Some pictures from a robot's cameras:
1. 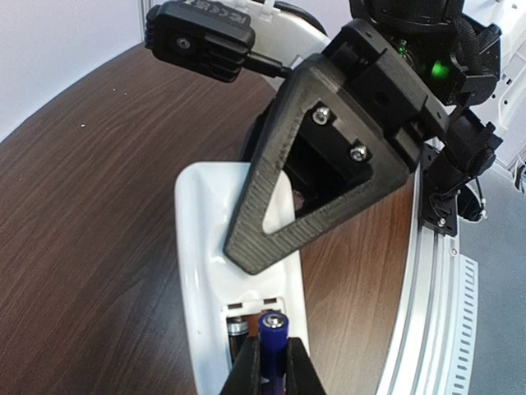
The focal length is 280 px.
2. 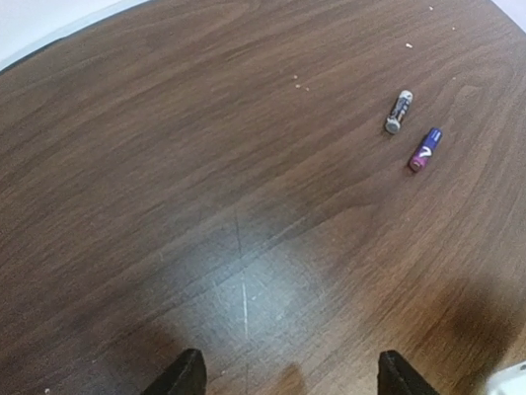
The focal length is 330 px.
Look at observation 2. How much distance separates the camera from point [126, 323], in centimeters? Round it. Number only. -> 15
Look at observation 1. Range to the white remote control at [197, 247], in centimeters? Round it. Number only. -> 10
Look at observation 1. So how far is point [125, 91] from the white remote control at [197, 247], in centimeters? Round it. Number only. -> 50
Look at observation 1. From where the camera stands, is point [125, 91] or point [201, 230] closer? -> point [201, 230]
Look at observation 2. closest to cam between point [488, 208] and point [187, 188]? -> point [187, 188]
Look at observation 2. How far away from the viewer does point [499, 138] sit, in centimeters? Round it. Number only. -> 25
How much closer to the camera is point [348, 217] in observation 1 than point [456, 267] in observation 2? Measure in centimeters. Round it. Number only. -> 8
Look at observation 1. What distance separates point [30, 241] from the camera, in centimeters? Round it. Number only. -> 26
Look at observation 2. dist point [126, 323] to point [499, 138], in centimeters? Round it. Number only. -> 32
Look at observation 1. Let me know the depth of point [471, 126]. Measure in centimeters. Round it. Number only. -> 29
